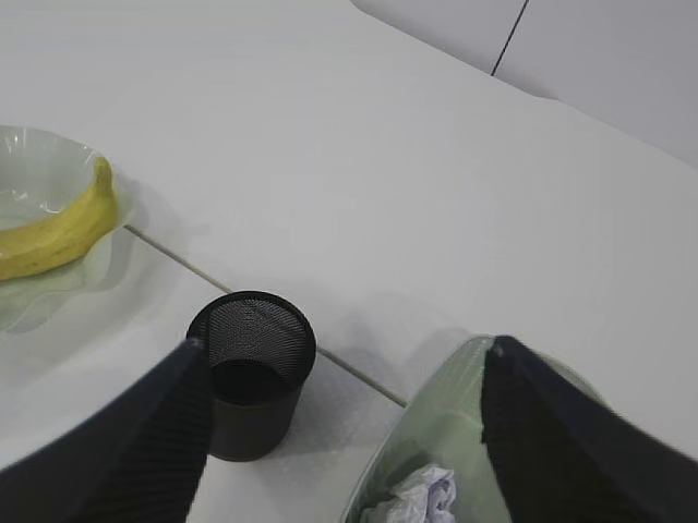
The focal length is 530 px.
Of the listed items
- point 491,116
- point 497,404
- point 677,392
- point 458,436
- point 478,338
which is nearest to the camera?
point 497,404

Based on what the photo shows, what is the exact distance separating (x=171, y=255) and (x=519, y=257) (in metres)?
0.366

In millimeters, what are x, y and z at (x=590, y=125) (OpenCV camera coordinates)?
(358, -173, 807)

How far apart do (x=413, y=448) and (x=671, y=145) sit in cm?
64.8

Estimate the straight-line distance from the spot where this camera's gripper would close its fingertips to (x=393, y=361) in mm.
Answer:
367

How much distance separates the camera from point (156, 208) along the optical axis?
53.7 cm

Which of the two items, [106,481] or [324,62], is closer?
[106,481]

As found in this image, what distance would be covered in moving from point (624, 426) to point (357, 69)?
0.753 m

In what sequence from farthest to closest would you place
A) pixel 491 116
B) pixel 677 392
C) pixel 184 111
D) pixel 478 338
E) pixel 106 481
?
pixel 491 116 → pixel 184 111 → pixel 677 392 → pixel 478 338 → pixel 106 481

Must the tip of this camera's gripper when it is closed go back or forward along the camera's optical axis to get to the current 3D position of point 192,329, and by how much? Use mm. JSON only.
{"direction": "forward", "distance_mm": 226}

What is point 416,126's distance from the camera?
0.716m

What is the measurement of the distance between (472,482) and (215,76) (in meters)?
0.560

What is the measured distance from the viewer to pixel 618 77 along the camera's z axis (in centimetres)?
78.2

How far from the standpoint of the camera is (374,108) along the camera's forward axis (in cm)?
72.5

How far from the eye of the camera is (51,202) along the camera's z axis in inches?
19.95

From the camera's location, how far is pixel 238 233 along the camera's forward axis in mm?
536

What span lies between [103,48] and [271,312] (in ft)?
1.645

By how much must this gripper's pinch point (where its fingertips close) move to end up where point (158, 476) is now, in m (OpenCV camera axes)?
(-0.030, 0.013, -0.033)

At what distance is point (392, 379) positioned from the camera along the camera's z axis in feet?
1.525

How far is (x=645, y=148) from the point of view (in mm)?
794

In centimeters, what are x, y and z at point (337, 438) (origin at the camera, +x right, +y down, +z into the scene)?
(-1.1, 15.5, 42.2)

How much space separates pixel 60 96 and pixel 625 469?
687mm

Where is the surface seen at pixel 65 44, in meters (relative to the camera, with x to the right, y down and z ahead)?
(-0.361, -0.249, 0.683)

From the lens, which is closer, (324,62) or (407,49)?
(324,62)

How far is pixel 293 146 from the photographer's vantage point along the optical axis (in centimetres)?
64.1

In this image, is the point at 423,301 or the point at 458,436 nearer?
the point at 458,436

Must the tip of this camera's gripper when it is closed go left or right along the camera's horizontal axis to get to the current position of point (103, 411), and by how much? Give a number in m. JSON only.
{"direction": "left", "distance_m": 0.039}
